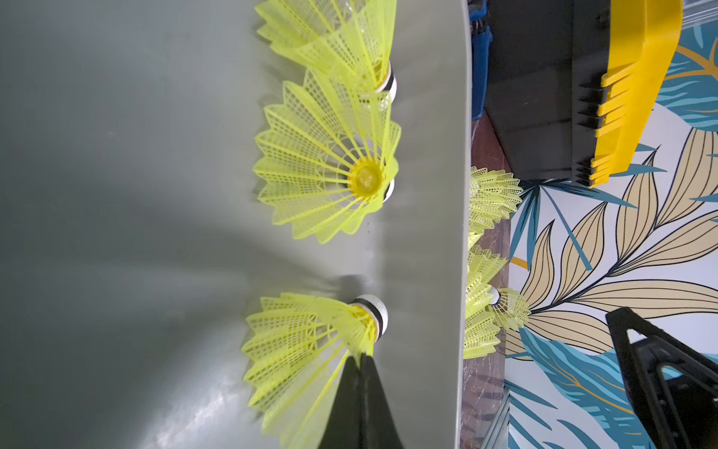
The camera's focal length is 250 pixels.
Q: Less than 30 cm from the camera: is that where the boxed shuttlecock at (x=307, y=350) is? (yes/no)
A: yes
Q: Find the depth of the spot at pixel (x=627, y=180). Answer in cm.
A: 50.0 cm
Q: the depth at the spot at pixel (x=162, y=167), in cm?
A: 8.4 cm
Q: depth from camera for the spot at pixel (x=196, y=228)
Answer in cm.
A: 9.3 cm
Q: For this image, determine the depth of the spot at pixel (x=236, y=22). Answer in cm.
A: 9.9 cm
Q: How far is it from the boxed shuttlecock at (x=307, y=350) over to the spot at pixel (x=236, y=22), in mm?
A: 138 mm
